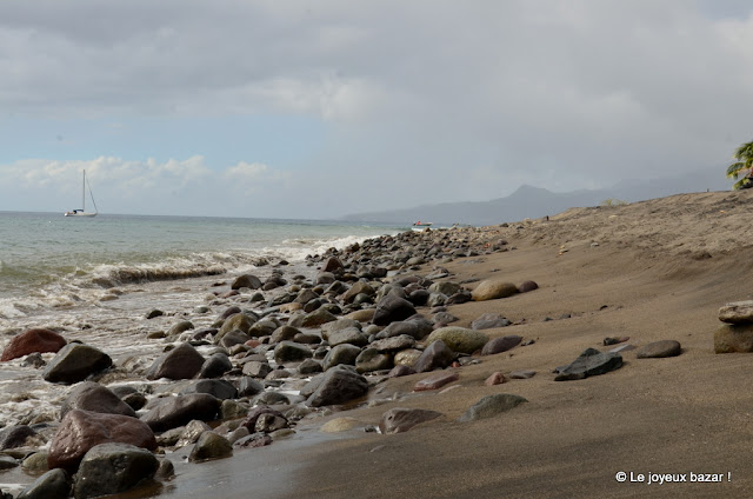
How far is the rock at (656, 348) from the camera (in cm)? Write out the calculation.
Edges: (636, 352), (682, 348)
Physical size ≈ 30.2 cm
Size in pixels = √((682 - 636)² + (352 - 348)²) = 46 px
Focal length ≈ 580 px
Distance from the camera = focal length · physical size / size in pixels = 580 · 30.2 / 46 = 380.8 cm
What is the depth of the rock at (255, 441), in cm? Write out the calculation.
Edges: (233, 444), (272, 438)
Physical size ≈ 25.0 cm
Size in pixels = √((272 - 233)² + (444 - 438)²) = 39 px
Distance from the camera = focal length · physical size / size in pixels = 580 · 25.0 / 39 = 371.8 cm
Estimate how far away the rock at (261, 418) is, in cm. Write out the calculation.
Edges: (241, 423), (287, 421)
Physical size ≈ 33.0 cm
Size in pixels = √((287 - 241)² + (423 - 421)²) = 46 px
Distance from the camera = focal length · physical size / size in pixels = 580 · 33.0 / 46 = 416.1 cm
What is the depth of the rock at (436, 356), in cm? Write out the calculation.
Edges: (444, 342), (415, 372)
Physical size ≈ 37.6 cm
Size in pixels = √((444 - 415)² + (372 - 342)²) = 42 px
Distance from the camera = focal length · physical size / size in pixels = 580 · 37.6 / 42 = 519.2 cm
